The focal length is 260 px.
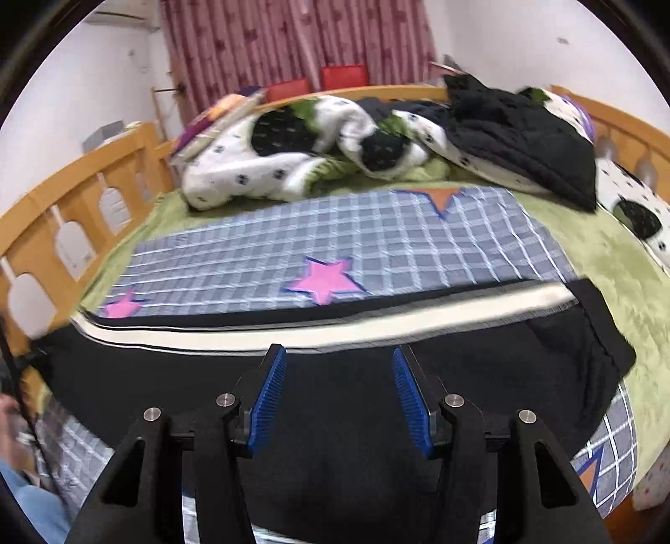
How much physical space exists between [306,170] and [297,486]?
1.972 ft

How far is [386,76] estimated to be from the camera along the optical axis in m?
1.73

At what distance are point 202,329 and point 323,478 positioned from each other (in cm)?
26.2

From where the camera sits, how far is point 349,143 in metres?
0.52

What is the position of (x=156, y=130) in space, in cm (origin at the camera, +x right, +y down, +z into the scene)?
(-84.7, -71.2, 80.6)

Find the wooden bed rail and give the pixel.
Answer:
(63, 201)

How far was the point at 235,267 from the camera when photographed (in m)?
0.45

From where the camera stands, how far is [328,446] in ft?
0.65

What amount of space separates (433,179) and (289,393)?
62.5 cm

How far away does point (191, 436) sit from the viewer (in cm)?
6.0

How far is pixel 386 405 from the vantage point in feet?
0.73

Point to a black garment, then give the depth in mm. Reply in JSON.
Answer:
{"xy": [523, 142], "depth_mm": 474}

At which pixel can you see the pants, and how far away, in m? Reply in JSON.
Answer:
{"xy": [335, 418], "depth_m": 0.218}

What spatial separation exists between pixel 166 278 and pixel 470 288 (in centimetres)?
56.6

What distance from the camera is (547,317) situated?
8.99 inches

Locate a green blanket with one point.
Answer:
(606, 268)

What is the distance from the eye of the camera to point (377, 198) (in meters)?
0.53

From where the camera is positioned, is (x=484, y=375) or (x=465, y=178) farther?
(x=465, y=178)

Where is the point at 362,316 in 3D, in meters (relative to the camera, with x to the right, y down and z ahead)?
(0.028, 0.038, 0.310)

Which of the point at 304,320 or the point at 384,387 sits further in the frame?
the point at 304,320

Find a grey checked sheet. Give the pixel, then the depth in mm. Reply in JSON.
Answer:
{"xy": [335, 234], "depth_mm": 476}

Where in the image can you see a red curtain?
[292,42]

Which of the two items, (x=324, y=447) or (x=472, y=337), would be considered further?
(x=472, y=337)
